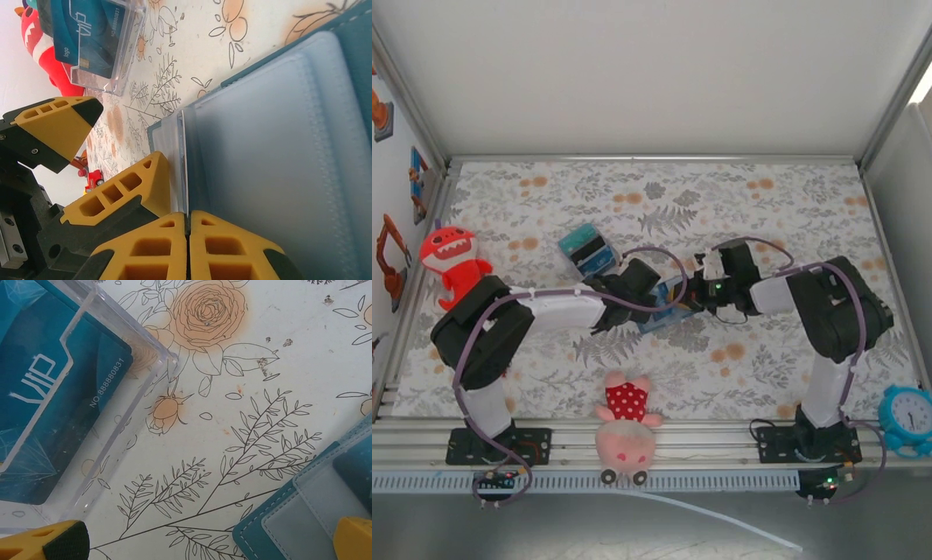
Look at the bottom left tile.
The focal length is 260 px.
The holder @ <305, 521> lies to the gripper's right.
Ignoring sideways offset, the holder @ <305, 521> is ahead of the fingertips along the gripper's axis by 5 mm.
